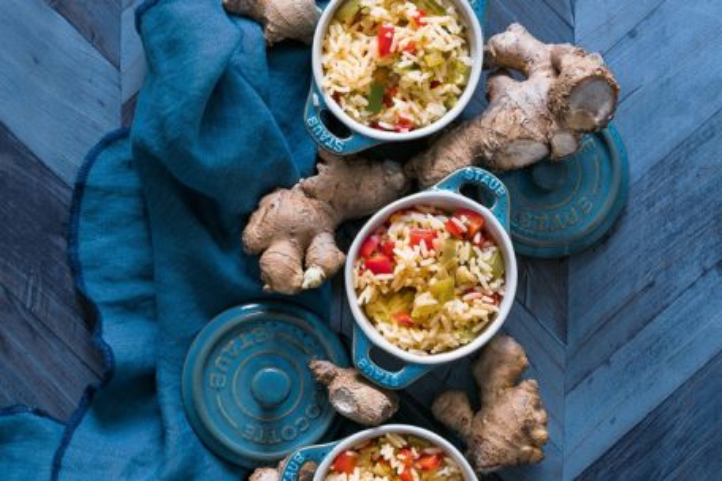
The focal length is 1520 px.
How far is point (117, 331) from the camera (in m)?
0.941
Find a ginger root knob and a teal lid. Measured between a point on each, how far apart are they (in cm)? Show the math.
Ginger root knob: pixel (526, 108), depth ≈ 87.9 cm
Teal lid: pixel (260, 382), depth ≈ 93.4 cm
Offset across the image ≈ 22.7 cm
Depth offset = 93.4 - 87.9 = 5.5 cm
Straight-line distance = √(offset across the image² + depth offset²) = √(22.7² + 5.5²) = 23.4 cm
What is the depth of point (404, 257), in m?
0.871
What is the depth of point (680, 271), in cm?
96.2
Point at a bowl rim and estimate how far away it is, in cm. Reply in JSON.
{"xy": [445, 204], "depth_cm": 88.9}
